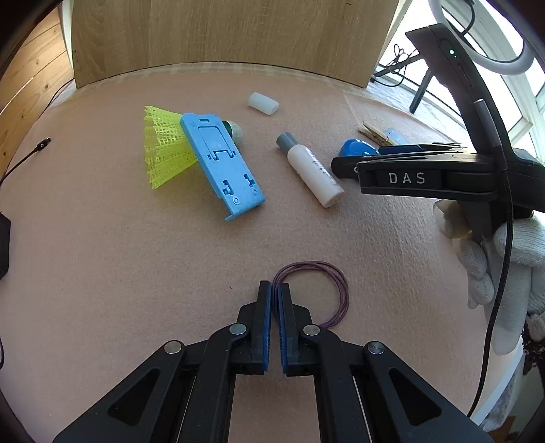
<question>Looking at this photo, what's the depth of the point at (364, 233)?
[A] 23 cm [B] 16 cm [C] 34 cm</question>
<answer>[B] 16 cm</answer>
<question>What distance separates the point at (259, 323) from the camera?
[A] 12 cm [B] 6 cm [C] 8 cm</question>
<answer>[C] 8 cm</answer>
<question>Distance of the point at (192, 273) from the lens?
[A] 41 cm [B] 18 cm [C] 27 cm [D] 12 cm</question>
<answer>[D] 12 cm</answer>
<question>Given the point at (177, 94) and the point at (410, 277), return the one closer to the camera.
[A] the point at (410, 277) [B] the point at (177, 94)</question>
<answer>[A] the point at (410, 277)</answer>
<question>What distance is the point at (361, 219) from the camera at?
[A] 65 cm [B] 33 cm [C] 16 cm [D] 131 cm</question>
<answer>[C] 16 cm</answer>
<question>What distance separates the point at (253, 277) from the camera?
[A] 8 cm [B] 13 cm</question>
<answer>[B] 13 cm</answer>
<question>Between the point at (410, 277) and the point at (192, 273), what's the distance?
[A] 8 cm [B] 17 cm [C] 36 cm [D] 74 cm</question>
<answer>[B] 17 cm</answer>
